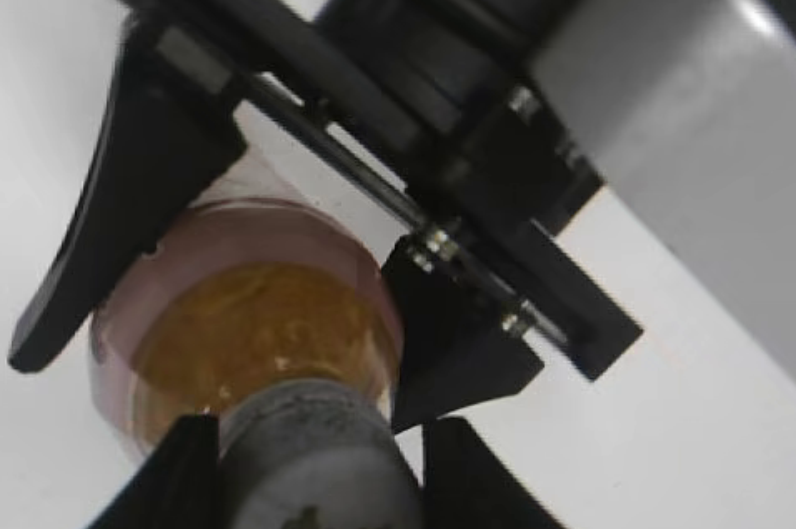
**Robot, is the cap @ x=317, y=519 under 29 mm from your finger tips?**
Yes

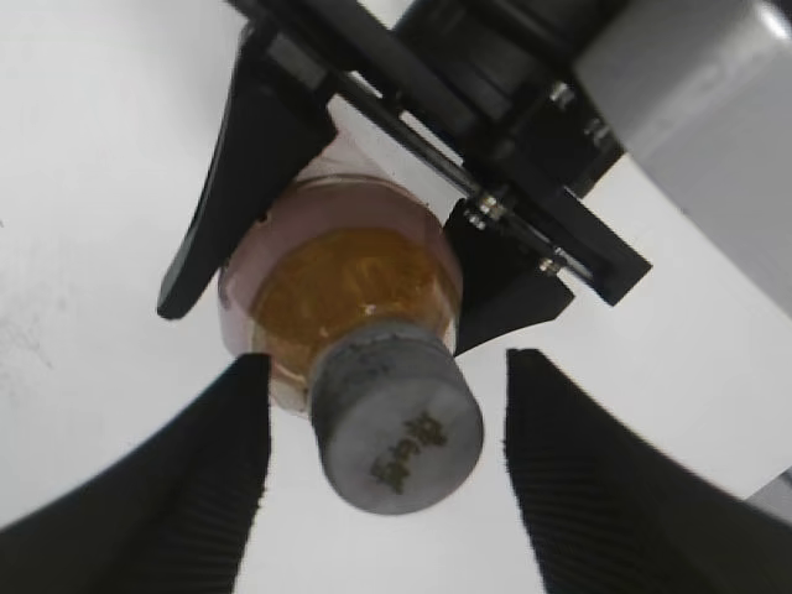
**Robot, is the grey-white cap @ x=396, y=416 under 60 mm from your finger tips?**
Yes

